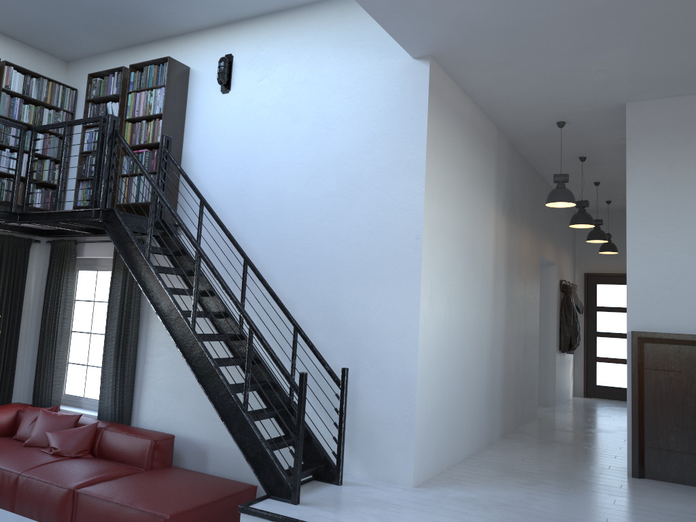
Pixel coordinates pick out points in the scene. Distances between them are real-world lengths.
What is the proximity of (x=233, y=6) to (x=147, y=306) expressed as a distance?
9.83 ft

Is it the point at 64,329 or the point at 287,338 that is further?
the point at 64,329

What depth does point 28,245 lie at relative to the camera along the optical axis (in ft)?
21.6

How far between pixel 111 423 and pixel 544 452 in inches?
163

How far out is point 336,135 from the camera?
5.14m

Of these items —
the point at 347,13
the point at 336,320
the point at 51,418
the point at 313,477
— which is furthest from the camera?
the point at 51,418

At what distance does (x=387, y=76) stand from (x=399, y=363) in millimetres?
2320

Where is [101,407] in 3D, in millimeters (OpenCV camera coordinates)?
(-2439, 1689, 5963)

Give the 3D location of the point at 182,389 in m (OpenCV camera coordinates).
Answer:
(-1.54, 1.42, 5.59)

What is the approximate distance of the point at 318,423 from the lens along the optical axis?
484 cm

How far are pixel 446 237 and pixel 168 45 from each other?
142 inches

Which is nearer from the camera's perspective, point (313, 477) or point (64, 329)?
point (313, 477)

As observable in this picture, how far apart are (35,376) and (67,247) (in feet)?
4.68

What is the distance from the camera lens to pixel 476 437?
572cm

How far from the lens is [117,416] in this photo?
229 inches

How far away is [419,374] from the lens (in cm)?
452

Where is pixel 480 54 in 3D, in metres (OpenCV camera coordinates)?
(1.04, -1.43, 4.72)

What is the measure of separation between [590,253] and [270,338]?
766cm

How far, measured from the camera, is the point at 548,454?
228 inches

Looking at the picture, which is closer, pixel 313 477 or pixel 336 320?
pixel 313 477

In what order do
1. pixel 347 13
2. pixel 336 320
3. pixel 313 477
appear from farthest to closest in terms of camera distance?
pixel 347 13
pixel 336 320
pixel 313 477

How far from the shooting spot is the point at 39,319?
6745 millimetres

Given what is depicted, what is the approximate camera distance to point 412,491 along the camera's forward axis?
4319mm
